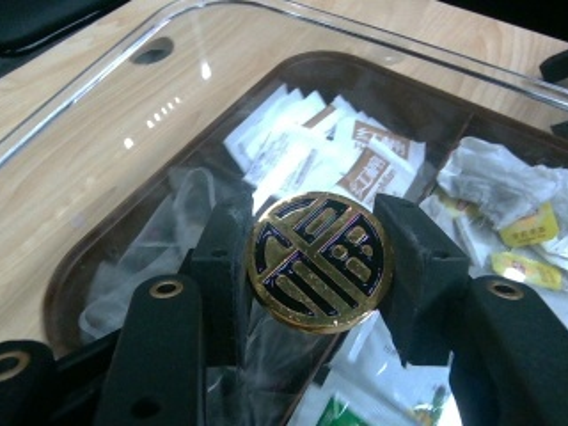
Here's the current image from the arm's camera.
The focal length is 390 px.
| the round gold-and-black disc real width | 3.4 cm |
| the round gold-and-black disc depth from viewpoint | 9.2 cm |
